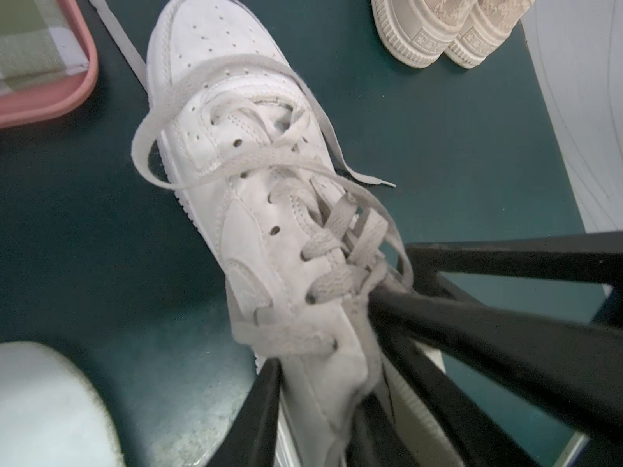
- Give the range difference of the point at (x=368, y=169) relative to the point at (x=85, y=145).
[a] 8 cm
[b] 12 cm
- a
- Going by depth from the camera, is the point at (x=548, y=219) the nearer one relative to the point at (x=56, y=286)?
[a] Yes
[b] No
- b
- Let me know the depth of the point at (x=379, y=72).
[a] 35 cm
[b] 23 cm
- b
- I'd like to know which is nearer the camera: the point at (x=152, y=248) or the point at (x=284, y=270).
[a] the point at (x=284, y=270)
[b] the point at (x=152, y=248)
- a
